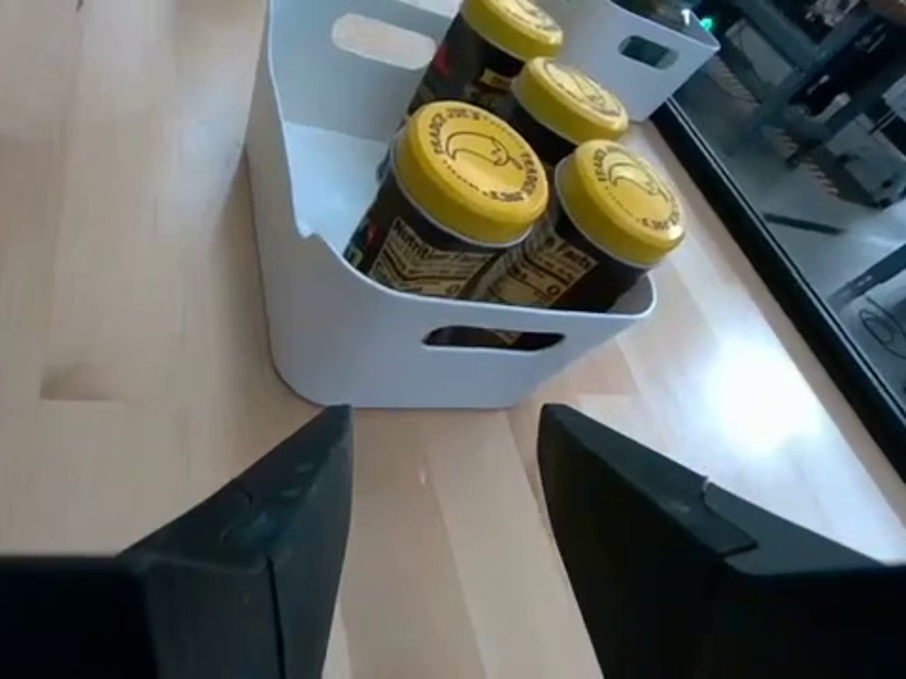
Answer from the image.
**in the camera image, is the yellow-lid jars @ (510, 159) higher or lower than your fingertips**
Higher.

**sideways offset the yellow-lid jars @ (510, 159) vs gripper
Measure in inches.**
Right: 1.0 inches.

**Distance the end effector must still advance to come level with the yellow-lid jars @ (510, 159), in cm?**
9.9 centimeters.

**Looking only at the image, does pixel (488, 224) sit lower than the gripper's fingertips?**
No.

